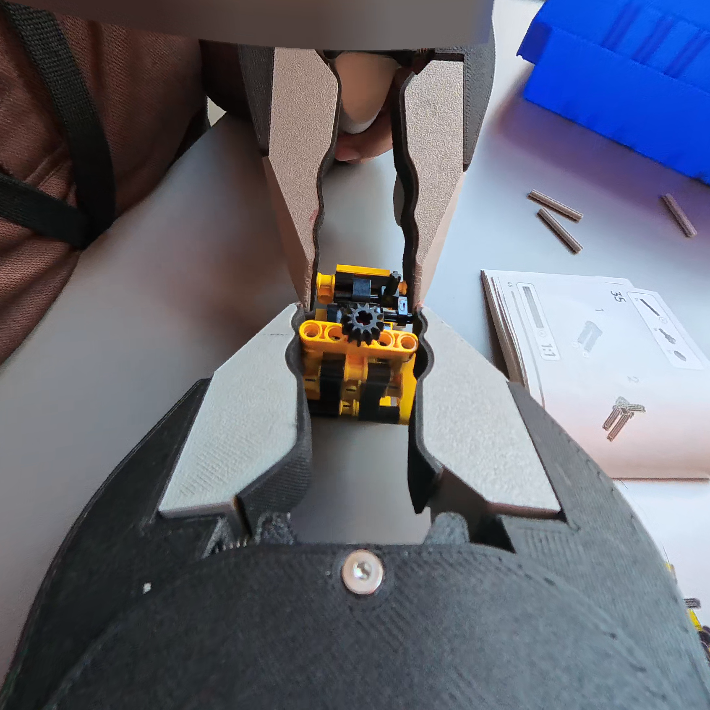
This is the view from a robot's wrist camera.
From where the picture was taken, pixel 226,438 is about 7.7 cm away.
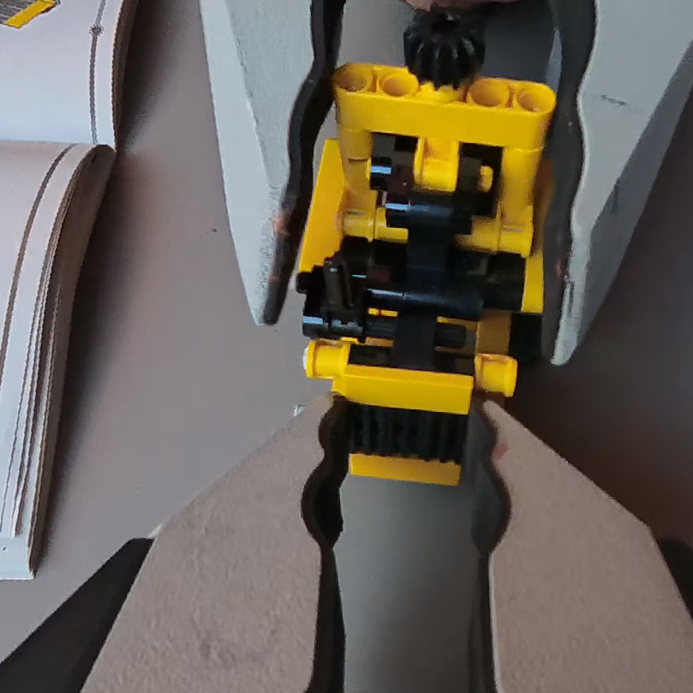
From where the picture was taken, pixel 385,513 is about 15.6 cm away.
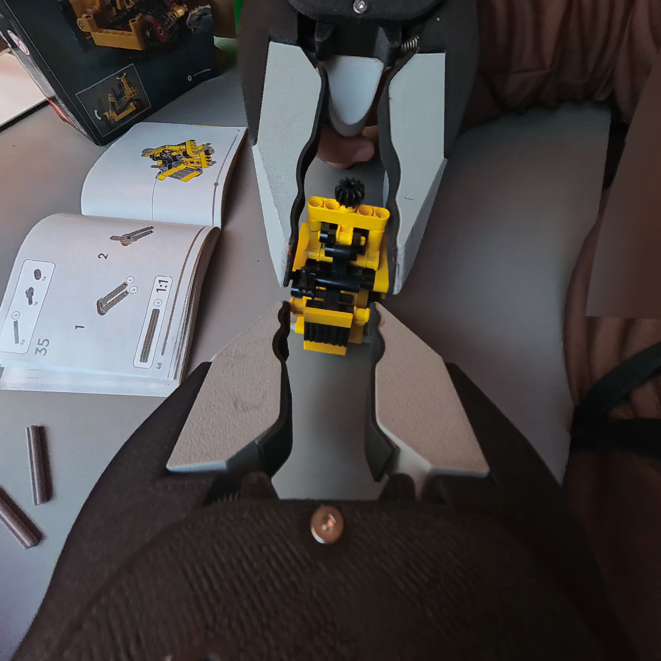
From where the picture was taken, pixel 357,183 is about 12.4 cm away.
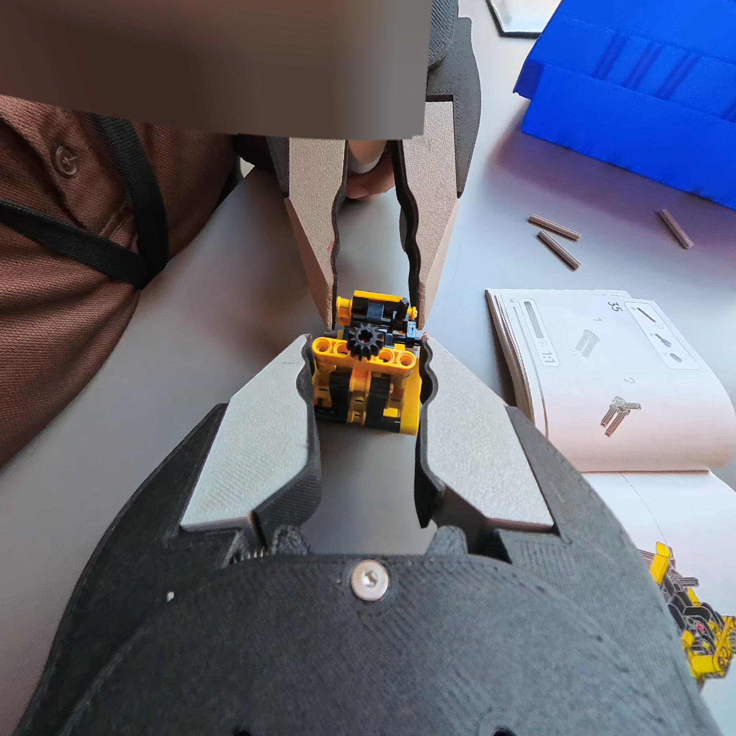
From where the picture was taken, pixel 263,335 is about 18.9 cm away.
